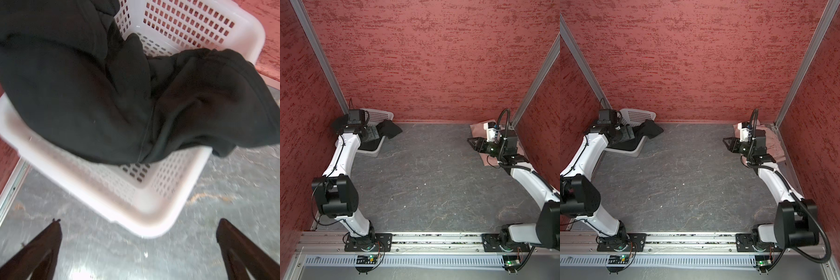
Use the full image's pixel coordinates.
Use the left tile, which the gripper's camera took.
Tell me the distance from the viewpoint to the white perforated basket at (161, 219). Use cm. 19.2 cm
From the camera's point of view, is the spot at (200, 227) or the spot at (184, 176) farther away? The spot at (200, 227)
Nearer to camera: the black shorts at (87, 97), or the spot at (14, 243)? The black shorts at (87, 97)
The spot at (5, 231) closer than 20 cm to the lens? No
Is the spot at (55, 230) nearer the camera than the spot at (161, 238), or is it the reverse? The spot at (55, 230)
distance from camera to the spot at (207, 43) in cm? 30.6 cm
